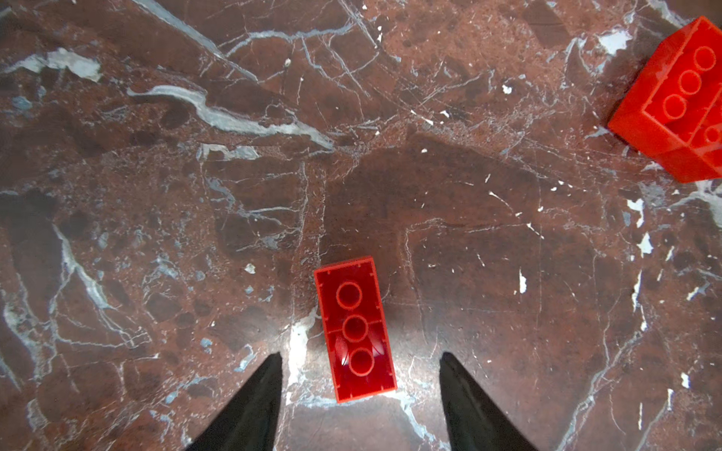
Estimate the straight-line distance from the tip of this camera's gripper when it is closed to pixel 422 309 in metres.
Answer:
0.069

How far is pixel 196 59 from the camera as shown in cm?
15.3

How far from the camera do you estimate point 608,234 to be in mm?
158

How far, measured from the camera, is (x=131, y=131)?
15.0 cm

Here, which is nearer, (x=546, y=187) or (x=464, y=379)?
(x=464, y=379)

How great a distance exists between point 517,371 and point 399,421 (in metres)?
0.077

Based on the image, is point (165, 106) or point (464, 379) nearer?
point (464, 379)

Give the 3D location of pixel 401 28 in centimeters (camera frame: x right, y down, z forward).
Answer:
(2.6, -11.4, 15.8)

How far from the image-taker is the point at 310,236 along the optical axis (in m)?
0.152

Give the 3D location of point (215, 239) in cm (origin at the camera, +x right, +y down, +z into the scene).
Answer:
(-8.5, 0.9, 15.0)

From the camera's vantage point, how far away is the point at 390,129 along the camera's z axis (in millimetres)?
156

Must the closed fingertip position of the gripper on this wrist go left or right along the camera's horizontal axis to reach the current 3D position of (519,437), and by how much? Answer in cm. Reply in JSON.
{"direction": "right", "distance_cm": 3.7}

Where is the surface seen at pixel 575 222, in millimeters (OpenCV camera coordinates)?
(135, -1, 158)

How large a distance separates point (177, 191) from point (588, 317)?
261 mm

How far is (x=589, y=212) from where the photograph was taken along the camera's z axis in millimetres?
158

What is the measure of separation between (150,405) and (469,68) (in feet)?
0.883

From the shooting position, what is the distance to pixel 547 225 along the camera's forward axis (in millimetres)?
157

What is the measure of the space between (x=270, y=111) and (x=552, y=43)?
18.3cm

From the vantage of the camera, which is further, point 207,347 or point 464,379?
point 207,347

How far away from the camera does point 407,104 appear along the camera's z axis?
0.157 meters

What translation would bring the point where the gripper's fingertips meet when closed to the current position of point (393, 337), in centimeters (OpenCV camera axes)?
(2.0, 1.3, 5.7)

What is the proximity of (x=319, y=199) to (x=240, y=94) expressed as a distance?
0.077 meters

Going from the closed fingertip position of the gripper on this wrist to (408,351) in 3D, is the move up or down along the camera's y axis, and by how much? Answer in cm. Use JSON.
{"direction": "down", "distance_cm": 2.2}

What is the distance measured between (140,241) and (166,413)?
9.5cm

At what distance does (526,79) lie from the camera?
160 millimetres
